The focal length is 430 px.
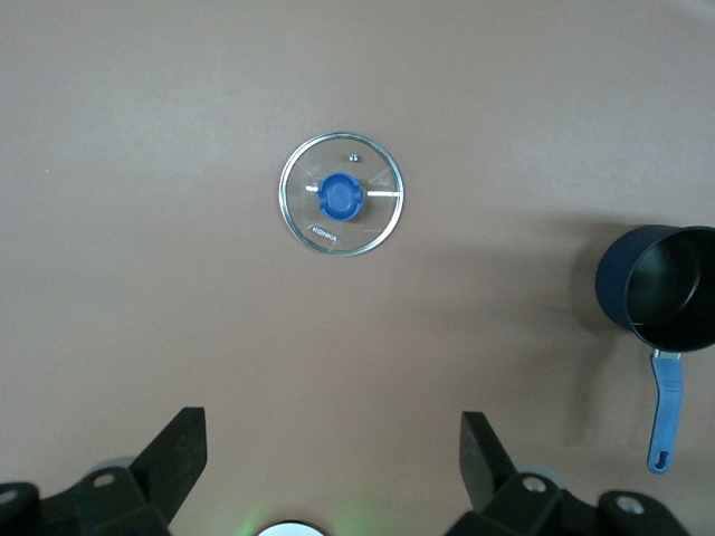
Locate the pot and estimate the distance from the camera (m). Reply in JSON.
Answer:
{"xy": [659, 289], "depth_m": 0.635}

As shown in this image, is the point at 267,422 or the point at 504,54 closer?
the point at 504,54

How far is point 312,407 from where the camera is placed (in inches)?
26.44

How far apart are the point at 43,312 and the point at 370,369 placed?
494mm

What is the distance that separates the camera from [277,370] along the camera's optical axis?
65.9 cm

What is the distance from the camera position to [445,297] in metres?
0.642

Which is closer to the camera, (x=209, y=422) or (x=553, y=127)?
(x=553, y=127)

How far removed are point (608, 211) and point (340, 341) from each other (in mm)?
434

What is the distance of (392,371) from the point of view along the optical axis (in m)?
0.662

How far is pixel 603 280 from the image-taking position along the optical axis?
0.613 meters

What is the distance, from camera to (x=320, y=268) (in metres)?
0.630

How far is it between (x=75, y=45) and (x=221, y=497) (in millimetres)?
696

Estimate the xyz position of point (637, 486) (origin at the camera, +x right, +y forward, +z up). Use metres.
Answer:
(0.457, 0.709, -0.353)

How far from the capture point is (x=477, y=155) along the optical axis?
60.3 cm

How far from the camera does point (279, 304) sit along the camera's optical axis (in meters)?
0.639

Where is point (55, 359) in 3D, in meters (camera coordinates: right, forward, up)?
(-0.463, 0.650, -0.131)

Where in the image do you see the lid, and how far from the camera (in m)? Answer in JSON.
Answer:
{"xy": [341, 208], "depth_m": 0.557}

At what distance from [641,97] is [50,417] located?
0.990 meters

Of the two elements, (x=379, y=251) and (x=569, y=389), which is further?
(x=569, y=389)
